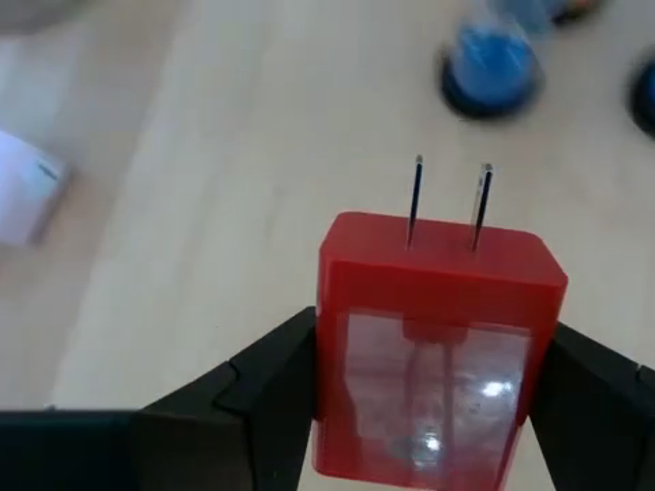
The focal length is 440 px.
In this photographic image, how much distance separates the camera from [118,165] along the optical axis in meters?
0.22

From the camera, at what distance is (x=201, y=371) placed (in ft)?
0.64

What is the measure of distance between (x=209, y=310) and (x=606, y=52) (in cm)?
21.4

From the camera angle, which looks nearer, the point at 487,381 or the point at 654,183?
the point at 487,381

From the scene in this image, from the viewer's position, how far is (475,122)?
194mm

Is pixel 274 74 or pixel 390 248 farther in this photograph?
pixel 274 74

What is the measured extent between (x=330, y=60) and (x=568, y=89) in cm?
11.1

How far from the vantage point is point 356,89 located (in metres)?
0.21

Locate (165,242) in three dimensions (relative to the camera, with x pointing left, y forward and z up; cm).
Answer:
(7.2, 20.9, 0.1)

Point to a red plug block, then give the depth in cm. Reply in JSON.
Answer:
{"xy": [433, 340], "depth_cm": 8.3}

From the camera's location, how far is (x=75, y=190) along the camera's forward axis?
0.22m

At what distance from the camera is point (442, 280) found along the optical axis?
0.08 metres

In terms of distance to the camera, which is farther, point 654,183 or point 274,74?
point 274,74

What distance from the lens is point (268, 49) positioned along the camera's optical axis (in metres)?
0.22

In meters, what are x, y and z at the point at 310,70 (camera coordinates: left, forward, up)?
(0.008, 0.213, 0.084)

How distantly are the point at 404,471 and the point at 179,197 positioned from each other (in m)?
0.16

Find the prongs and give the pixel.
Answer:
[482, 207]

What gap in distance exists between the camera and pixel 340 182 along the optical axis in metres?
0.20

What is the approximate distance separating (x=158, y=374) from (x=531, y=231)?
0.17 meters
